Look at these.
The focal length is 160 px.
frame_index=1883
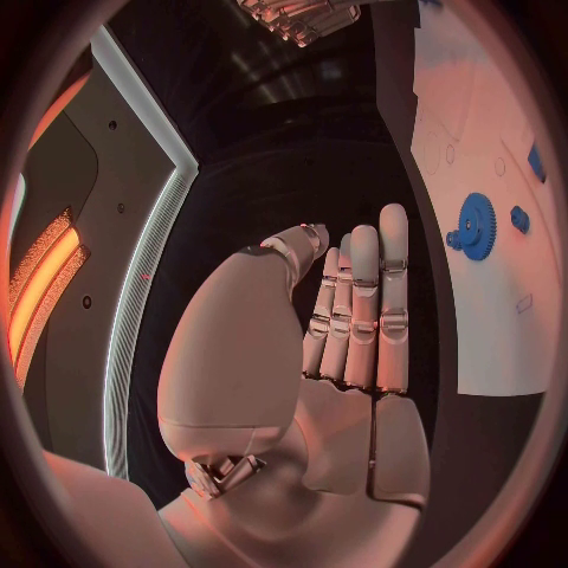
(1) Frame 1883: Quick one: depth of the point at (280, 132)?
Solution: 43.3 inches
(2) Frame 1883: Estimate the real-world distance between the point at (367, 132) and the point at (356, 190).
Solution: 18.9 inches
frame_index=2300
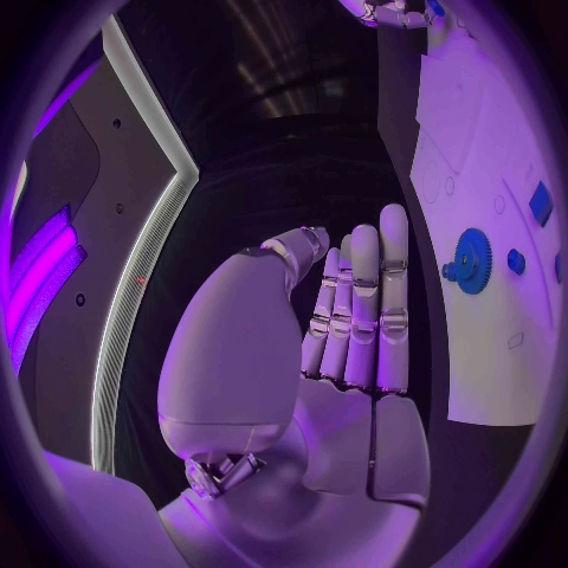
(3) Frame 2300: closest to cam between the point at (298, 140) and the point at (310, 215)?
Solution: the point at (310, 215)
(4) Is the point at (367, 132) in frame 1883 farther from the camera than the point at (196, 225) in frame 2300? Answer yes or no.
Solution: no
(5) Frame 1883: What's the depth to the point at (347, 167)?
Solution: 31.9 inches
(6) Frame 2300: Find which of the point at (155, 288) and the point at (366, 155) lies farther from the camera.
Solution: the point at (155, 288)
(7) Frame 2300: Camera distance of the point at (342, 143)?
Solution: 38.7 inches
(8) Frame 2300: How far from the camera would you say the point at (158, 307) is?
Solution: 39.2 inches
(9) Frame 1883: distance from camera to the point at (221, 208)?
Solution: 42.0 inches
